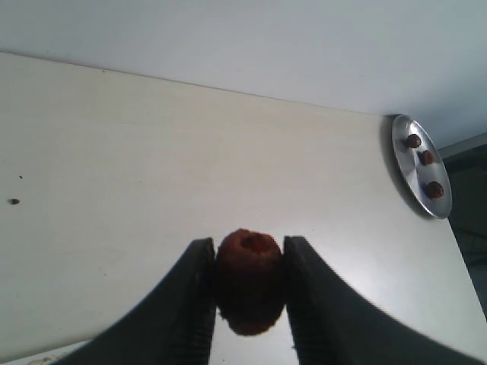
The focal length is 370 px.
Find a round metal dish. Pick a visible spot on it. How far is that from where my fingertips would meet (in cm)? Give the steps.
Where the fingertips would meet: at (247, 265), depth ≈ 12.0 cm
Round metal dish: at (418, 174), depth ≈ 70.2 cm
Ahead = object depth - fingertip depth = 70.2 - 12.0 = 58.2 cm
Right of the fingertips ≈ 32.7 cm
Down from the fingertips ≈ -1.5 cm
Straight-line distance = √(ahead² + right² + down²) = √(58.2² + 32.7² + (-1.5)²) = 66.8 cm
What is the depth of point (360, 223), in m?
0.51
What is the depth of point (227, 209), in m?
0.36
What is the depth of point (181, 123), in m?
0.36
